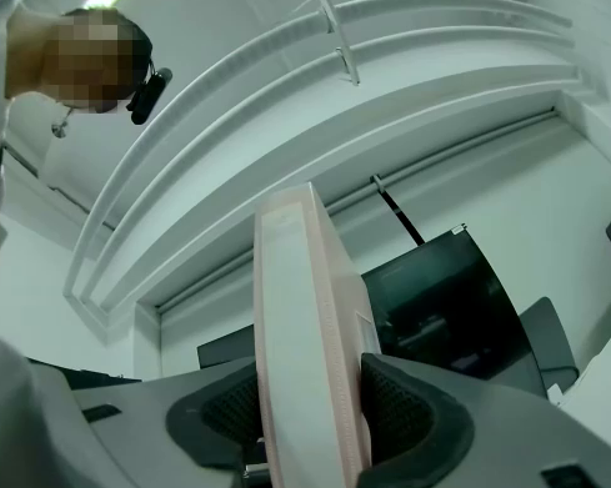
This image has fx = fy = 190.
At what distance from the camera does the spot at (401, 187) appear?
approximately 84.9 centimetres
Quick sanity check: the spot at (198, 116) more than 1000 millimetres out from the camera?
nope
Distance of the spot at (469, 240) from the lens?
approximately 25.4 centimetres
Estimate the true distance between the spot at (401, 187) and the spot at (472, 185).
approximately 34.9 centimetres
